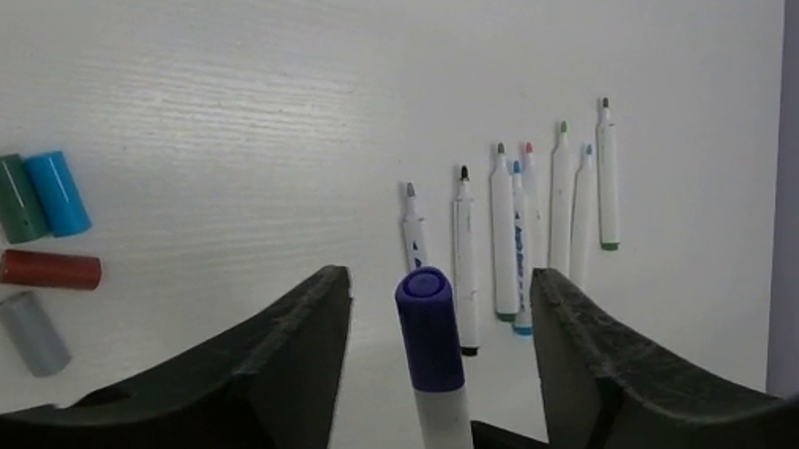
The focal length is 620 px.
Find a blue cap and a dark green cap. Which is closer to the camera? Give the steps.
Blue cap: pixel (424, 304), depth ≈ 13.4 cm
Dark green cap: pixel (5, 177), depth ≈ 20.5 cm
Compare the depths: 13.4 < 20.5
Answer: blue cap
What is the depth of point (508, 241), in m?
0.376
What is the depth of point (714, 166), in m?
0.571
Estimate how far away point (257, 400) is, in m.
0.082
